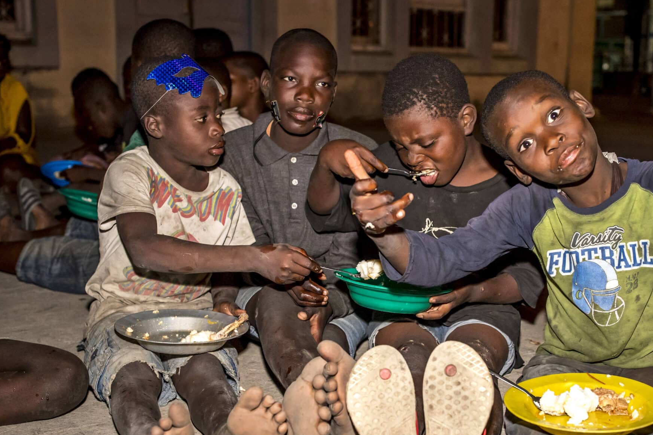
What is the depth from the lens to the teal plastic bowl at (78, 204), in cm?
349.2
